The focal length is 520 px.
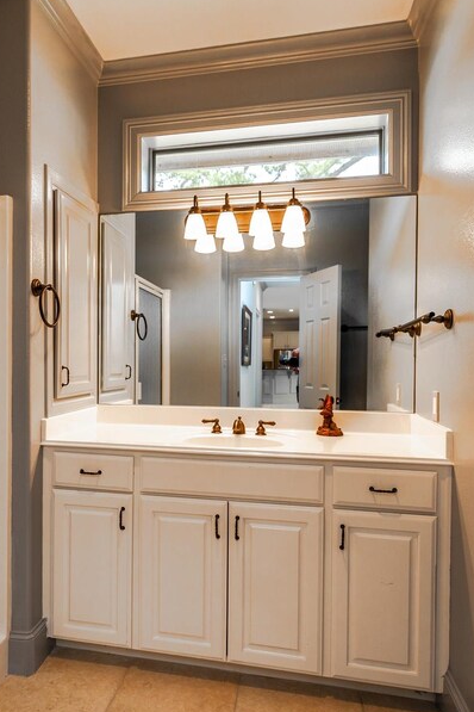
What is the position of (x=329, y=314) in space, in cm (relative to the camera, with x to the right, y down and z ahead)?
(42, -19, 246)

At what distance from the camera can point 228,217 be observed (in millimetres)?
2483

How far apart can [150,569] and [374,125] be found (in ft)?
7.11

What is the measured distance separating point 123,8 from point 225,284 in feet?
4.09

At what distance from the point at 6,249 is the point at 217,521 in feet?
4.32

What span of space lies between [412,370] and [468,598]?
97cm

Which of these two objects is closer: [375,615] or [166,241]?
[375,615]

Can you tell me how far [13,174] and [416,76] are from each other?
1784mm

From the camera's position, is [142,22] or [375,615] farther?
[142,22]

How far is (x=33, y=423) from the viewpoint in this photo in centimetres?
198

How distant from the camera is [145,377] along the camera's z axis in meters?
2.58

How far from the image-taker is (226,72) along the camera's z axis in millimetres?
2493

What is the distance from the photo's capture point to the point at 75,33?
2.26 metres

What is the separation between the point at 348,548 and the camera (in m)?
1.88

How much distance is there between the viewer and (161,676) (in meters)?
1.98

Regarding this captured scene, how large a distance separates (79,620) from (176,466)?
753 mm

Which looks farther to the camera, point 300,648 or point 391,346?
point 391,346

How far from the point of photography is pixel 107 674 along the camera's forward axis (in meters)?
1.96

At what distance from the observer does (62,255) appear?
218cm

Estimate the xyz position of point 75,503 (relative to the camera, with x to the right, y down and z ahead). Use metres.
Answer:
(-0.66, 0.60, 2.03)

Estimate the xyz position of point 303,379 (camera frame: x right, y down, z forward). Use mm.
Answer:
(303, 114, 2478)
